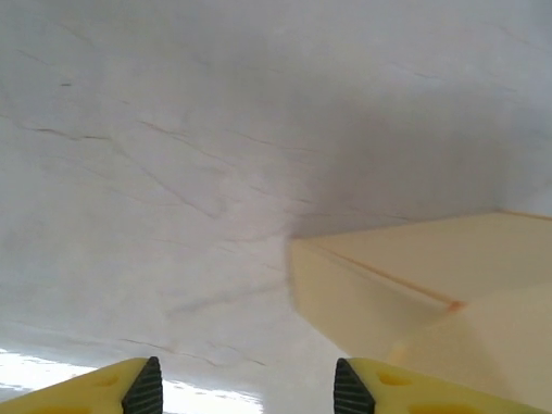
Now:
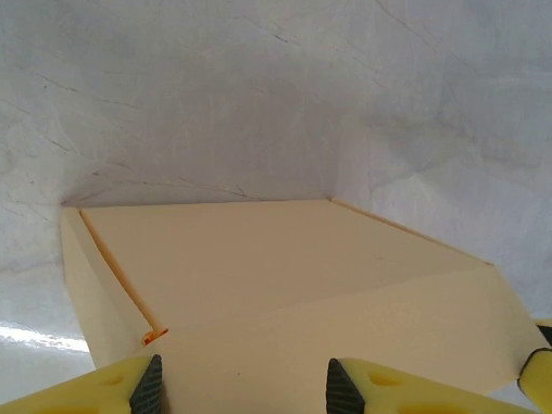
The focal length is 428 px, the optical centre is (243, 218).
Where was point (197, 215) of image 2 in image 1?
[375, 237]
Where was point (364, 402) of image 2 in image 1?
on the gripper
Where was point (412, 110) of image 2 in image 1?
[548, 120]
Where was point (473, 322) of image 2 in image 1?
out of view
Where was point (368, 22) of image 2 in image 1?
[495, 47]
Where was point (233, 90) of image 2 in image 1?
[386, 126]
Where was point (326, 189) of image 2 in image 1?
[476, 205]
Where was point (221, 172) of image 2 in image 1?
[383, 199]
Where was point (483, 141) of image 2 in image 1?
out of view
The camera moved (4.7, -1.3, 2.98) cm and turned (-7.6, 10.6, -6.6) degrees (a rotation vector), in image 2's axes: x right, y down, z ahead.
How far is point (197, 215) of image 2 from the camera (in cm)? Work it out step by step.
In image 1: (375, 237)
Lens distortion: small
Without the rotation = (375, 237) rotated by (7.6, -10.6, 6.6) degrees = (293, 190)
Disparity in x = 293 - 197 = 96 px
Pixels from centre = 293 - 243 = 50 px
Depth = (focal length × move right - pixels from centre × move ahead) / disparity = (428 × 4.7 - 50 × 2.98) / 96 = (2011.6 - 149) / 96 = 1862.6 / 96 = 19.4 cm
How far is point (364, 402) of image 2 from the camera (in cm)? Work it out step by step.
In image 1: it moves with the camera, so can't triangulate
Depth ≈ 6.8 cm
